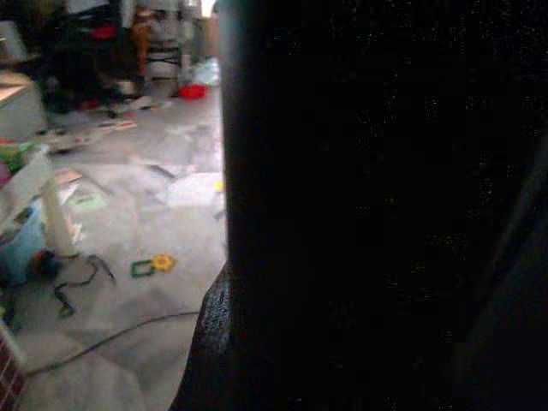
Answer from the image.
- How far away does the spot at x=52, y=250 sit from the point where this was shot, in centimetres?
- Approx. 110.8 centimeters.
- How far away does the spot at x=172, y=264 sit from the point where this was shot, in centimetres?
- Approx. 118.3 centimeters.
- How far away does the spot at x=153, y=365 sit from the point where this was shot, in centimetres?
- Approx. 88.7 centimeters.
